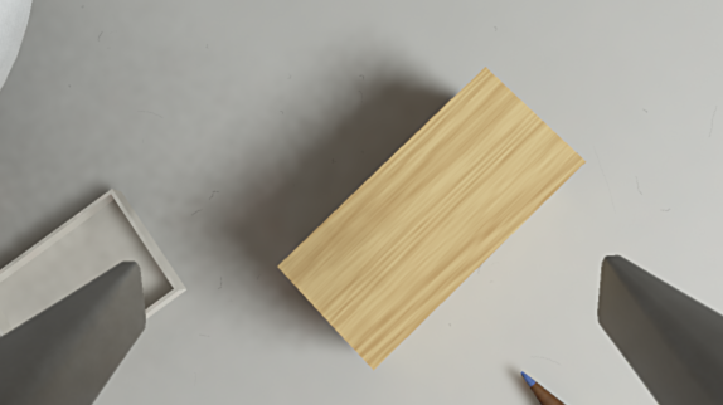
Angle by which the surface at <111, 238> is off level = 0 degrees
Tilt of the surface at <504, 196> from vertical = 90 degrees
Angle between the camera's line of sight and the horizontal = 82 degrees
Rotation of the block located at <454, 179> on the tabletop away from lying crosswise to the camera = 44 degrees
